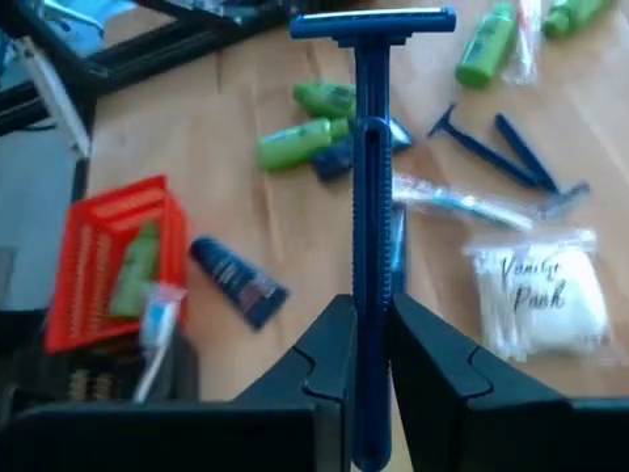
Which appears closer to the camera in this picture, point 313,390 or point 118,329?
point 313,390

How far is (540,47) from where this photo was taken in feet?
1.368

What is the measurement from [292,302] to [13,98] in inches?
22.34

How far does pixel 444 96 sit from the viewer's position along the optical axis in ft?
1.409

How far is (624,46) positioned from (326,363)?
485mm

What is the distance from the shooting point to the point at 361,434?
9.9 cm

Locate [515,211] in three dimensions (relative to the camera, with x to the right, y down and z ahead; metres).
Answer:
(0.172, -0.021, 0.352)

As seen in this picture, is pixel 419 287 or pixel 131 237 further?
pixel 131 237

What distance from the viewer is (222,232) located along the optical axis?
0.441 meters

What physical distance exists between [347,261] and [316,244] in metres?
0.036

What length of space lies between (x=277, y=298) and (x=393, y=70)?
0.926ft

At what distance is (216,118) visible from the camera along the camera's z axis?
518 mm

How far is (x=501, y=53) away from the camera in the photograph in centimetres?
40.9

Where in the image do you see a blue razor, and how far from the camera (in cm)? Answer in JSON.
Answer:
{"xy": [364, 197], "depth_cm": 9.9}

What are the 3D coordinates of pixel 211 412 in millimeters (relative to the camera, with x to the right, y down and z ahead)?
(-8, 14, 34)

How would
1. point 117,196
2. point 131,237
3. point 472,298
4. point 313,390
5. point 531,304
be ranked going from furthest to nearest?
point 131,237, point 117,196, point 472,298, point 531,304, point 313,390

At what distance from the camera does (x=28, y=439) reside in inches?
1.38

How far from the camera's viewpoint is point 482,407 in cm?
5.4
